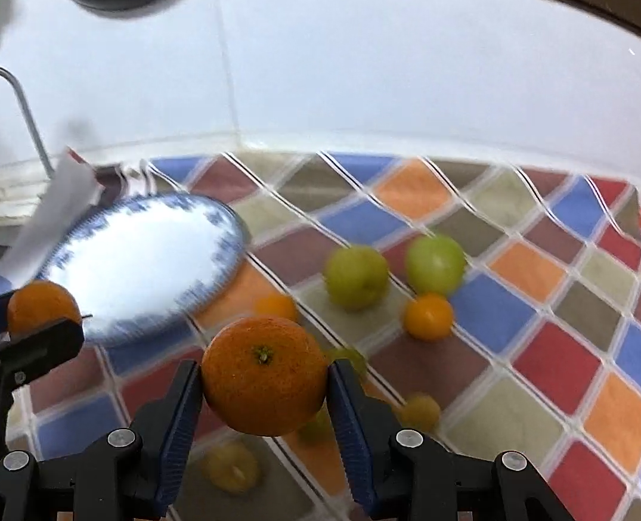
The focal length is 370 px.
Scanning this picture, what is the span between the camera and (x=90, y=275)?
1.010 ft

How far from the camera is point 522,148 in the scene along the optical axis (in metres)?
0.386

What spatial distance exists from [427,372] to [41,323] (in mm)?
230

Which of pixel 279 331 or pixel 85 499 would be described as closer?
pixel 85 499

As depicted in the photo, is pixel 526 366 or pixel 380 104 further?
pixel 380 104

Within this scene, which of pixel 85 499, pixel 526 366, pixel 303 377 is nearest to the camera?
pixel 85 499

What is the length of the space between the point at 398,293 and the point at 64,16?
0.497 metres

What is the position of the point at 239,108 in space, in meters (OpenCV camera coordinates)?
(-0.089, -0.176, 0.390)

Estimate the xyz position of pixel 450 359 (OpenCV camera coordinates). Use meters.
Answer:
(0.094, 0.068, 0.243)

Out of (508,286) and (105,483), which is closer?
(105,483)

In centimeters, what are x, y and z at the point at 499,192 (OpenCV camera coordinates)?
(20.5, -7.7, 37.7)

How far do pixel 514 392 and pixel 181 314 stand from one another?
0.250 m

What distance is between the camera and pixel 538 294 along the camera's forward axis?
0.287 meters

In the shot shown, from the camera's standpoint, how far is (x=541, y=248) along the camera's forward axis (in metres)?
0.336

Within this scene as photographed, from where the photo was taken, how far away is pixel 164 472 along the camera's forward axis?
0.220ft

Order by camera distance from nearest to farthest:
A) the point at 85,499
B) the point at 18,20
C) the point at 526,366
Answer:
the point at 85,499 < the point at 526,366 < the point at 18,20

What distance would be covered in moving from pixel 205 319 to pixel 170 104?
0.909ft

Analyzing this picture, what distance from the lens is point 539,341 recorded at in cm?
25.0

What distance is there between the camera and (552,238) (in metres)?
0.348

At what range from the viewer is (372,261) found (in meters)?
0.258

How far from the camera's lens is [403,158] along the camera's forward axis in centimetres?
38.4

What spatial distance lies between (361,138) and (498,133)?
0.541 ft

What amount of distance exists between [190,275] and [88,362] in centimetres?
11.6
